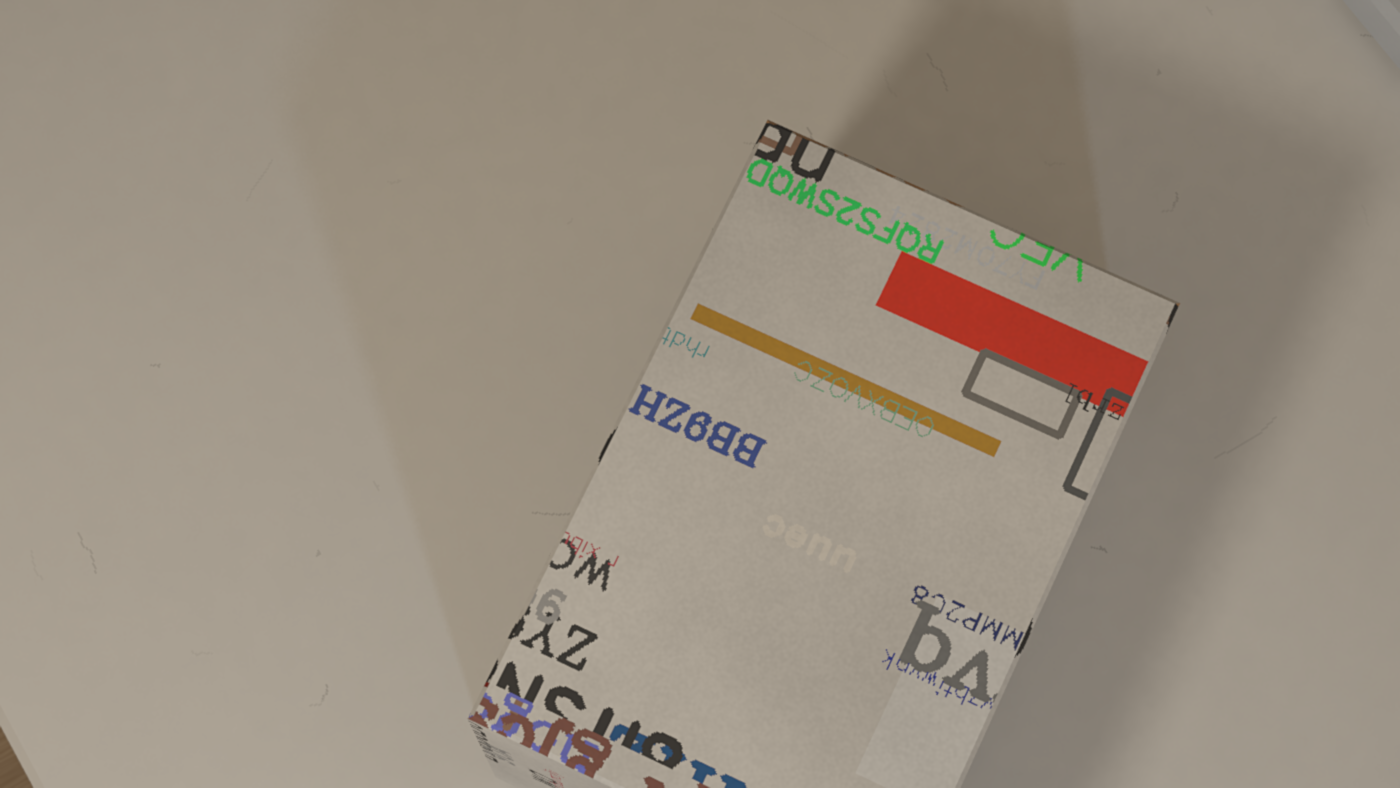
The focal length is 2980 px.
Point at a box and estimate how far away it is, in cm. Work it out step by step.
Position in the image: (824, 497)
Edge pixels: (609, 436), (1032, 628)
Size in pixels = sqrt((1032 - 609)^2 + (628 - 436)^2) = 465 px
Actual size ≈ 7.6 cm
Depth = focal length * actual size / size in pixels = 2980 * 7.6 / 465 = 48.7 cm
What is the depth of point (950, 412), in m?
0.49
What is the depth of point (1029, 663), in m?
0.55
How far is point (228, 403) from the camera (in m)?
0.57
